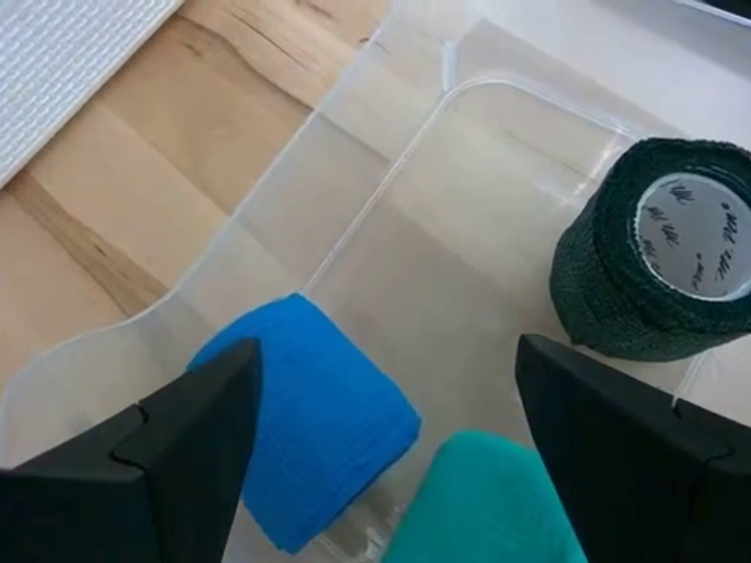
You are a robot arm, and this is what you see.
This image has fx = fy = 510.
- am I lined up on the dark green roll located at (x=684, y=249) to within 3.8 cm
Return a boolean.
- false
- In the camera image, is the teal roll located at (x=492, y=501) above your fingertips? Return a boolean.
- false
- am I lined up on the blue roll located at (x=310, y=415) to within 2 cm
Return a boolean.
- false
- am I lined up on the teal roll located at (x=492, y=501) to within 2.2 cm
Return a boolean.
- false
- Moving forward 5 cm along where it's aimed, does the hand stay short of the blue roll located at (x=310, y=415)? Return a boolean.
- false
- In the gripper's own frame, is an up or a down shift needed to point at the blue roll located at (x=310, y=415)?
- down
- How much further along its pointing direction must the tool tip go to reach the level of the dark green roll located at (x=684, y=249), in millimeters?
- ~25 mm
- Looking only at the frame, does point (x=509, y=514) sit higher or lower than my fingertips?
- lower
